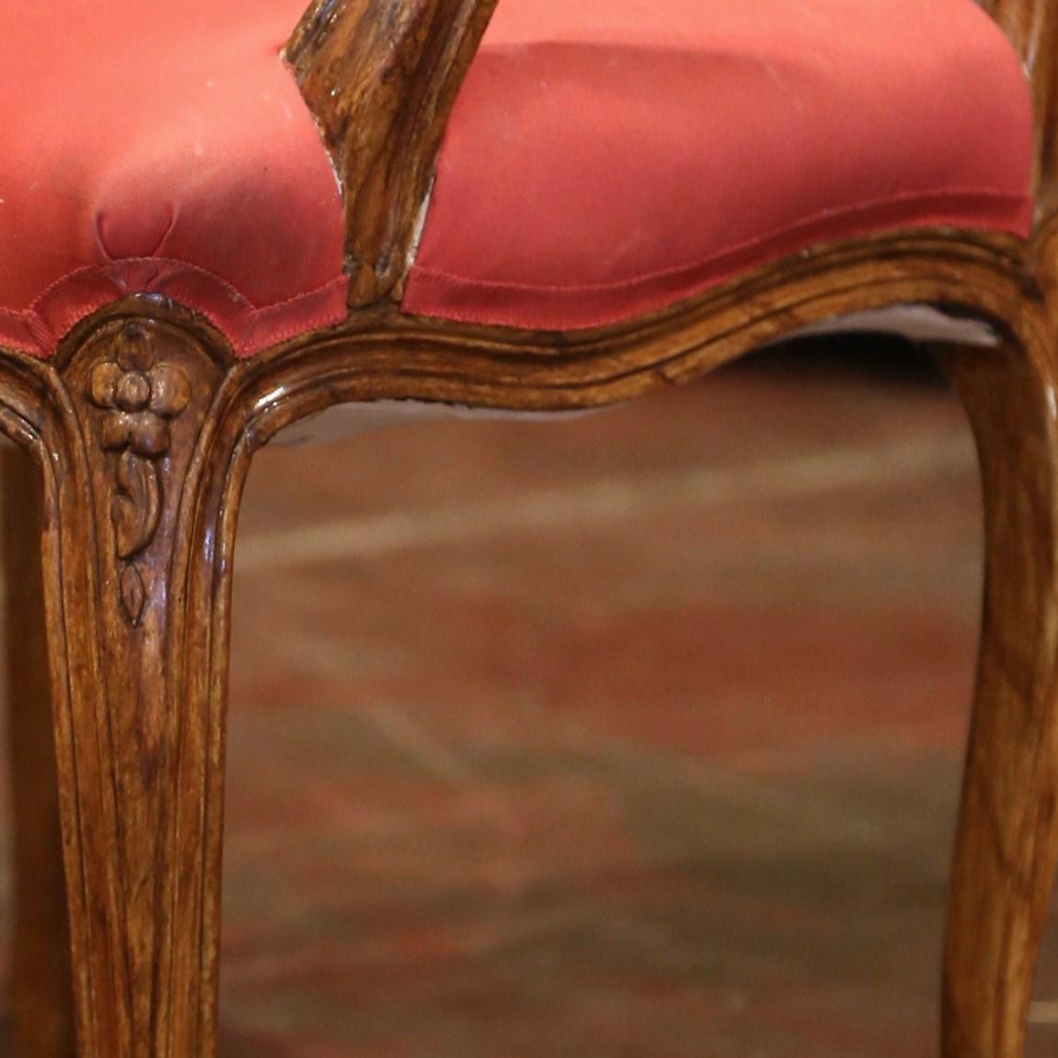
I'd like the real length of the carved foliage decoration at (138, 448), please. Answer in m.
0.09 m.
